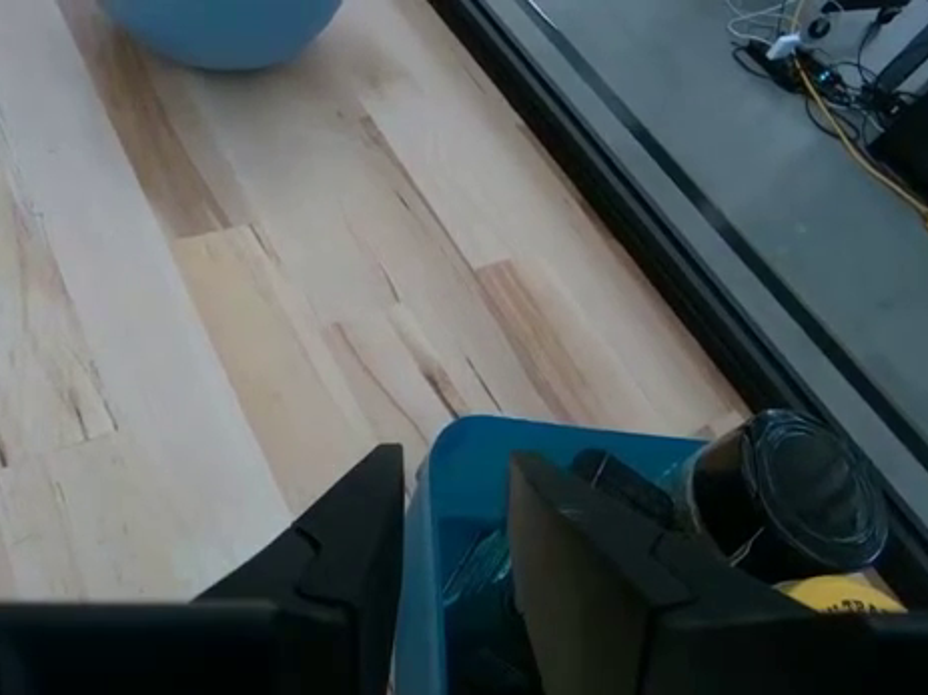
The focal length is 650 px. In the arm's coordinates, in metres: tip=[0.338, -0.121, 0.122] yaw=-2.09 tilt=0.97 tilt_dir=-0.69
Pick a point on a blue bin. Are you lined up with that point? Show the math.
Blue bin: pixel (457, 509)
Where the gripper would land, going straight down: (328, 638)
Offset right in the picture ≈ 0.032 m
Offset up in the picture ≈ 0.032 m
Picture right, in the arm's axes = (cos(yaw), sin(yaw)) = (cos(-2.09), sin(-2.09)) = (-0.496, -0.868)
Picture up, in the arm's axes = (-sin(yaw), cos(yaw)) = (0.868, -0.496)
Move = offset right · picture right + offset up · picture up = 0.032 · (-0.496, -0.868) + 0.032 · (0.868, -0.496) = (0.012, -0.044) m
New position = tip + move = (0.338, -0.121) + (0.012, -0.044) = (0.350, -0.165) m
Distance to move = √(0.012² + (-0.044)²) = 0.046 m
Lined up (within 0.02 m)? 0.046 ≥ 0.02, so no
